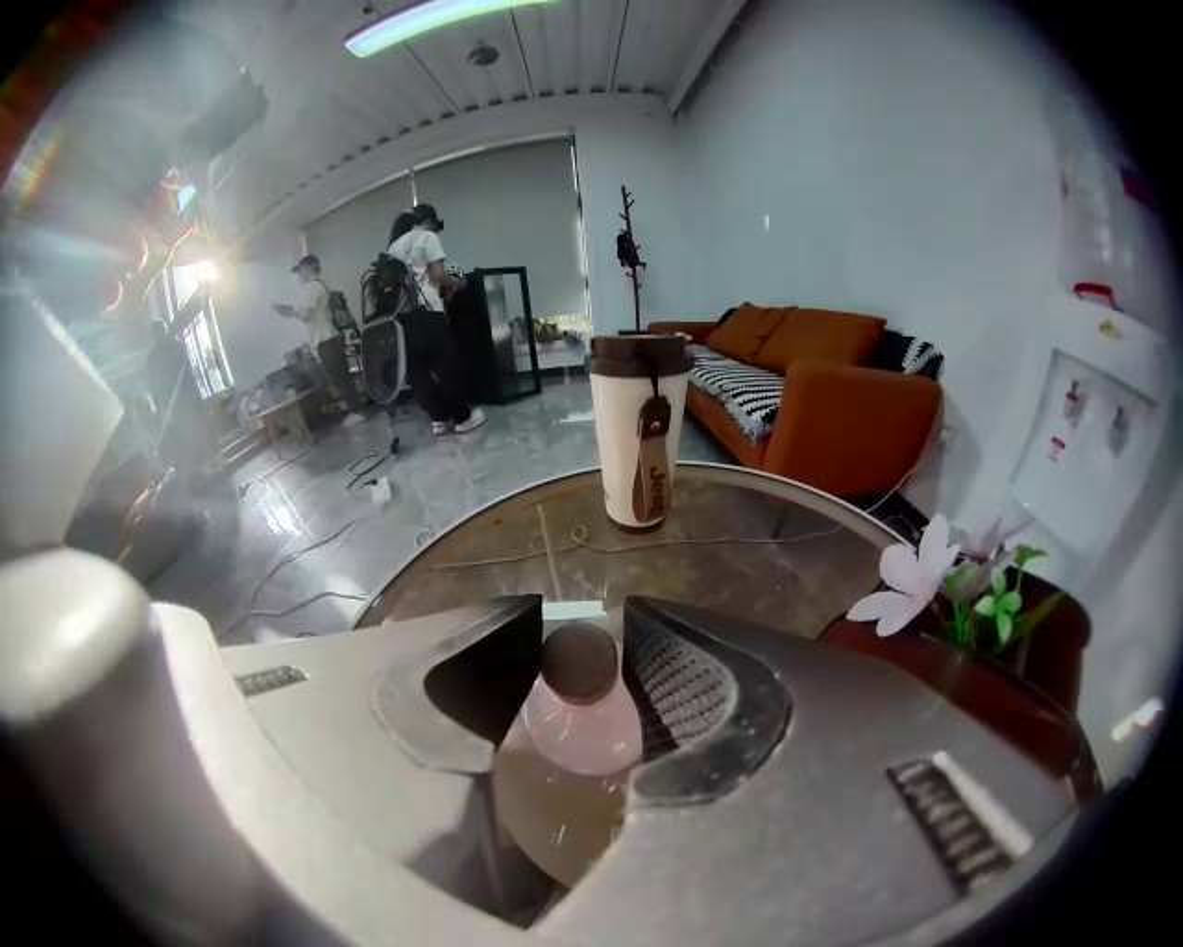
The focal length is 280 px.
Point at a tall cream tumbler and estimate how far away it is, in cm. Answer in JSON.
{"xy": [636, 428], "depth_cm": 20.5}
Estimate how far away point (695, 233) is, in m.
2.067
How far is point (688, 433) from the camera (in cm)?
147.7
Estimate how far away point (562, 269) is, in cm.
250.5
